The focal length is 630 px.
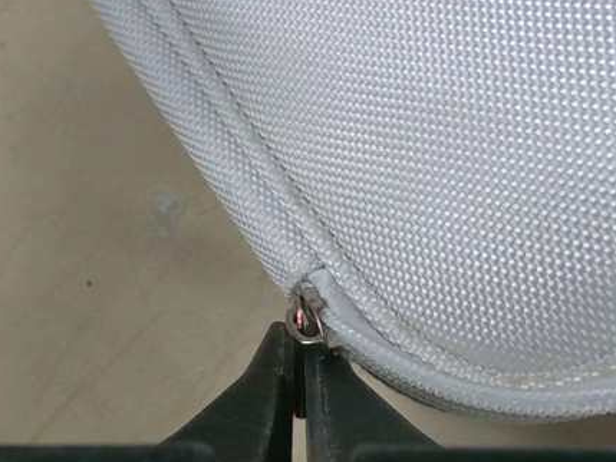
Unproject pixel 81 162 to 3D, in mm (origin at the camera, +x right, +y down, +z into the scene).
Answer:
(-91, -27, 253)

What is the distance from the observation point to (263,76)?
12.6cm

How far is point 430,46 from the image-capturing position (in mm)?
114

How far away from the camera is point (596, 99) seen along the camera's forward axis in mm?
103

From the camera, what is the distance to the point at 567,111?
104mm

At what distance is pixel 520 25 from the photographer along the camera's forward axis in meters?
0.109

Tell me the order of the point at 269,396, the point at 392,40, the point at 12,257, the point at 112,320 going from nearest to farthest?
the point at 269,396, the point at 392,40, the point at 112,320, the point at 12,257

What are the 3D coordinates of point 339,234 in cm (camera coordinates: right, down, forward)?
(0.6, 0.1, 11.9)

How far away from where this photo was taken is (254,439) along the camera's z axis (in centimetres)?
7.8

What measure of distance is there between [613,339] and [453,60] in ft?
0.179

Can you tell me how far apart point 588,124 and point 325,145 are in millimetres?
46

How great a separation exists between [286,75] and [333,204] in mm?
27

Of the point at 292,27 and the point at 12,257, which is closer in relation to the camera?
the point at 292,27

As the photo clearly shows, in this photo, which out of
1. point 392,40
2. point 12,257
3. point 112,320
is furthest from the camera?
point 12,257

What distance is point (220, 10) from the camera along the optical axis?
5.15 inches

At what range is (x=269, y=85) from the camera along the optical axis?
12.6 cm

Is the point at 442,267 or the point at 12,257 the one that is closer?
the point at 442,267

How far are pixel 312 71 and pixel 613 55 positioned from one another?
0.173ft

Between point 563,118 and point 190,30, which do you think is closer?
point 563,118

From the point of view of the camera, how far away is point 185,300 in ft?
0.764

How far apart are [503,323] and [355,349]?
0.086 feet

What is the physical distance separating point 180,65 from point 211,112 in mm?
14

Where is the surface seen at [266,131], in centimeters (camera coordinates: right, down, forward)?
(-0.8, -2.0, 12.6)
